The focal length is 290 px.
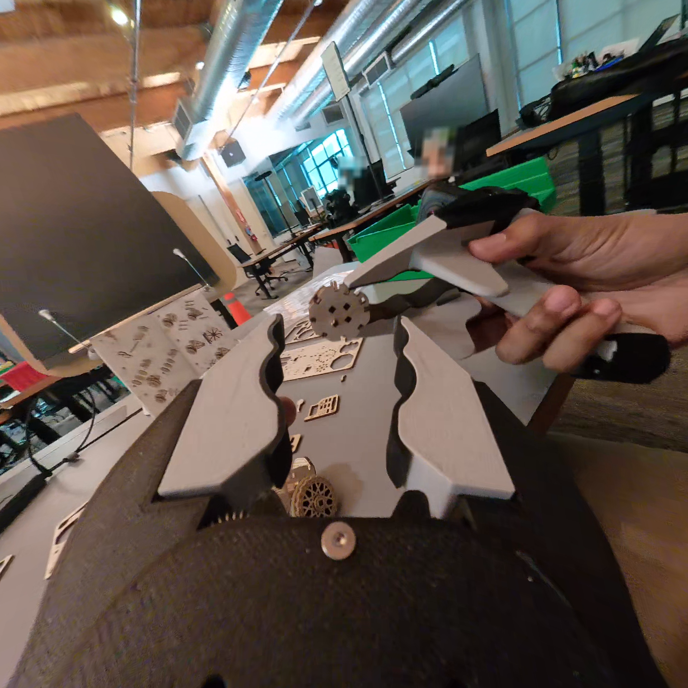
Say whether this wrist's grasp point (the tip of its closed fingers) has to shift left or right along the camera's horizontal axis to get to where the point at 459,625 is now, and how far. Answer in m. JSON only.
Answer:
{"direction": "right", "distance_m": 0.016}

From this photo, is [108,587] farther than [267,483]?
No

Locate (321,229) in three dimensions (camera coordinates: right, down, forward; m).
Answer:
(-0.362, -1.824, 4.598)

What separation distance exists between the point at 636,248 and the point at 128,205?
692mm

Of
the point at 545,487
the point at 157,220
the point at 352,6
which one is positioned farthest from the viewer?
the point at 352,6

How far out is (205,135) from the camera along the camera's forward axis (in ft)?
15.250

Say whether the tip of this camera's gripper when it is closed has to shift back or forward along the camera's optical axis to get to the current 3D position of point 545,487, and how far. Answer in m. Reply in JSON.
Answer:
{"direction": "back", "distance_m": 0.090}

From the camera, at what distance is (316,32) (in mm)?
4538

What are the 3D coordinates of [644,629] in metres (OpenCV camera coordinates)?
(0.129, 0.122, 0.124)

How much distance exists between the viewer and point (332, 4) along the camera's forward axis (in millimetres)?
4429

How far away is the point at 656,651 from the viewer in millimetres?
116

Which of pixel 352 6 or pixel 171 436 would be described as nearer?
pixel 171 436

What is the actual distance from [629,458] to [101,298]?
67.4cm

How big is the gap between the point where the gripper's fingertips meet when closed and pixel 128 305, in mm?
483

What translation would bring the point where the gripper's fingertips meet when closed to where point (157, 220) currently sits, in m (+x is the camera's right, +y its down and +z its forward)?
(-0.345, -0.215, 0.382)

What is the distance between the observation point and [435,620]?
0.042 meters

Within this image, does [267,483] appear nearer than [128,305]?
Yes

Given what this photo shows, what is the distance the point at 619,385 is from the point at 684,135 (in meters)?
1.872

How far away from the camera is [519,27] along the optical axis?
15.643 feet

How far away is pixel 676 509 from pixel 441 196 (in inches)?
10.49

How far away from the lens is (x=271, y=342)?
0.359ft

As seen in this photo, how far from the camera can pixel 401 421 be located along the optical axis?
78mm

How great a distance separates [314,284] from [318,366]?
50.5 centimetres

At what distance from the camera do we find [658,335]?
14.0 centimetres

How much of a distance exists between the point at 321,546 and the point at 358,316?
4.65 inches

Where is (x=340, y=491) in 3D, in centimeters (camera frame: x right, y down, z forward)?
(-0.3, 11.0, 21.7)

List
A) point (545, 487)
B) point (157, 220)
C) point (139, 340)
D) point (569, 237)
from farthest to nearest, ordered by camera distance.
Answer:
point (157, 220), point (139, 340), point (569, 237), point (545, 487)
